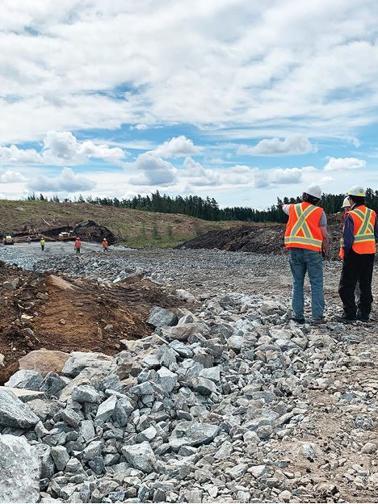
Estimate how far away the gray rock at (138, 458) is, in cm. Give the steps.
Edges: (135, 444), (146, 472)
Real size ≈ 25.9 cm
Size in the image = sqrt((146 - 135)^2 + (472 - 444)^2) = 30 px
Focal length ≈ 410 px
Depth = focal length * real size / size in the image = 410 * 25.9 / 30 = 354.0 cm
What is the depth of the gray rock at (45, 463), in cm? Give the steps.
Edges: (42, 443), (48, 478)
Real size ≈ 29.2 cm
Size in the image = sqrt((48 - 42)^2 + (478 - 443)^2) = 36 px
Depth = focal length * real size / size in the image = 410 * 29.2 / 36 = 332.6 cm
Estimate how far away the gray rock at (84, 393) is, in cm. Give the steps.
Edges: (71, 394), (100, 396)
Real size ≈ 28.2 cm
Size in the image = sqrt((100 - 71)^2 + (396 - 394)^2) = 29 px
Depth = focal length * real size / size in the image = 410 * 28.2 / 29 = 398.7 cm
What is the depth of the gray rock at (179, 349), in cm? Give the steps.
Edges: (172, 341), (190, 357)
Real size ≈ 33.9 cm
Size in the image = sqrt((190 - 172)^2 + (357 - 341)^2) = 24 px
Depth = focal length * real size / size in the image = 410 * 33.9 / 24 = 579.1 cm
